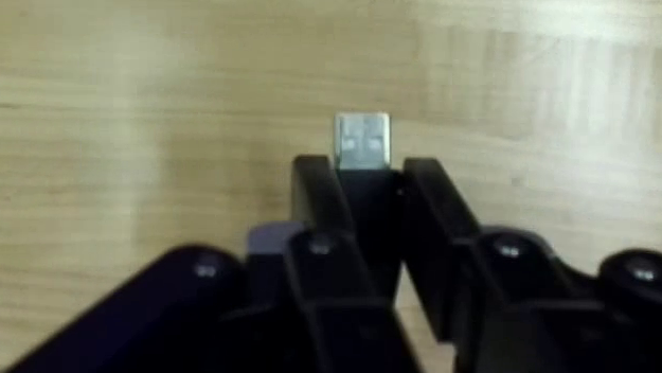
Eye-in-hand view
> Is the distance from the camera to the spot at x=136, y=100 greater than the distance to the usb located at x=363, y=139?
Yep
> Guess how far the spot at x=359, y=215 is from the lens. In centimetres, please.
16.8
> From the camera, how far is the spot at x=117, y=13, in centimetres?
20.7
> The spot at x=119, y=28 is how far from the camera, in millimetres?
207
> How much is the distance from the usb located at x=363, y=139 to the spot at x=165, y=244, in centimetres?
7.3
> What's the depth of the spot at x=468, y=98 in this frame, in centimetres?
22.1
